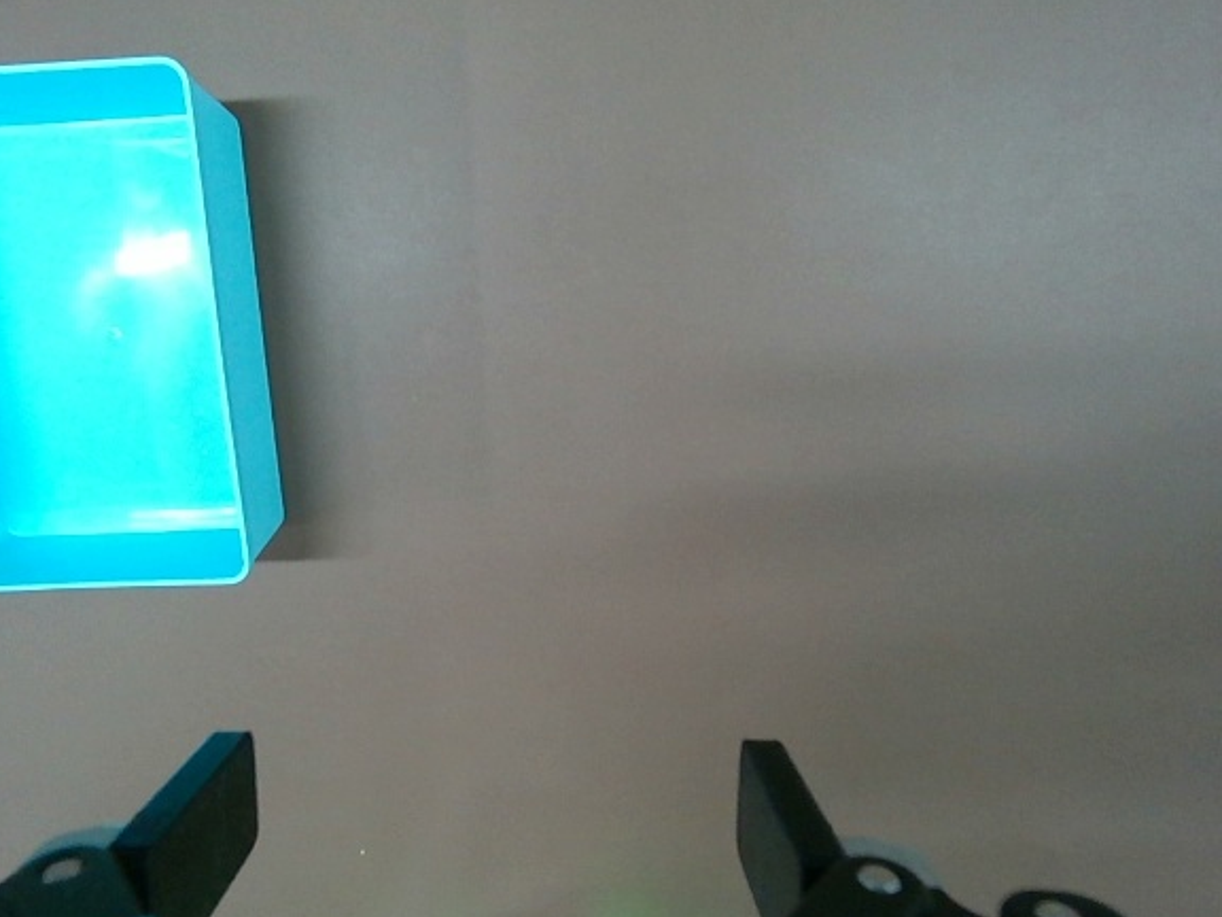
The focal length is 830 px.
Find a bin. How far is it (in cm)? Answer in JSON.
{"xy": [68, 319], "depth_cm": 60.5}
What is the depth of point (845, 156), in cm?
57.0
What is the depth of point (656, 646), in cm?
65.2
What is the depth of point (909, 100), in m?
0.562
